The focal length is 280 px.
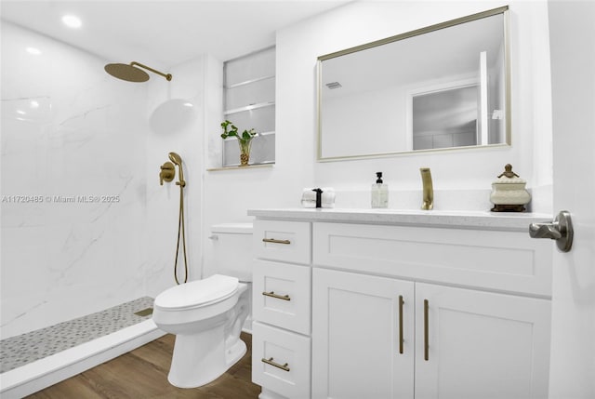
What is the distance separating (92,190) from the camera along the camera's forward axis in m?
2.41

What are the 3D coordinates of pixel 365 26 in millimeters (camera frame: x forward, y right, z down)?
(1713, 417, -1056)

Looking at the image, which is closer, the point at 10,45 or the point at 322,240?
the point at 322,240

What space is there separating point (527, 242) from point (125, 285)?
9.69 ft

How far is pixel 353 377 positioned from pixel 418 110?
1.35m

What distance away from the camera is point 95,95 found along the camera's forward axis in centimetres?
242

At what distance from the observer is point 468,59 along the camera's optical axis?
1.45 m

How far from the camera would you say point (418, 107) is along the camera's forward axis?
1.56 meters

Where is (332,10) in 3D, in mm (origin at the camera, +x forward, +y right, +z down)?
(1819, 226, -1224)

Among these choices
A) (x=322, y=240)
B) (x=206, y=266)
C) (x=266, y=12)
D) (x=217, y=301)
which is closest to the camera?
(x=322, y=240)

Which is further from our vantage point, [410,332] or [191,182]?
[191,182]

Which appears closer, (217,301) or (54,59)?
(217,301)

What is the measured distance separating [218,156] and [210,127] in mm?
251

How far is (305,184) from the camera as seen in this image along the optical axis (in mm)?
1904

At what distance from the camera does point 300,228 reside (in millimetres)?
1221

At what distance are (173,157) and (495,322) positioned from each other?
2.43m

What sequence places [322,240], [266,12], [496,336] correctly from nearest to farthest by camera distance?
1. [496,336]
2. [322,240]
3. [266,12]

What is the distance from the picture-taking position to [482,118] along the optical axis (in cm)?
142

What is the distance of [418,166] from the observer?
1.56 meters

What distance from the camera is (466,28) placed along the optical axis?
1.45 meters

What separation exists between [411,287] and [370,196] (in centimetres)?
76

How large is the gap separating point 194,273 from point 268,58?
1.92m

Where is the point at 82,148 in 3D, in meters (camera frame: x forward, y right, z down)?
(2.34, -1.80, -0.43)
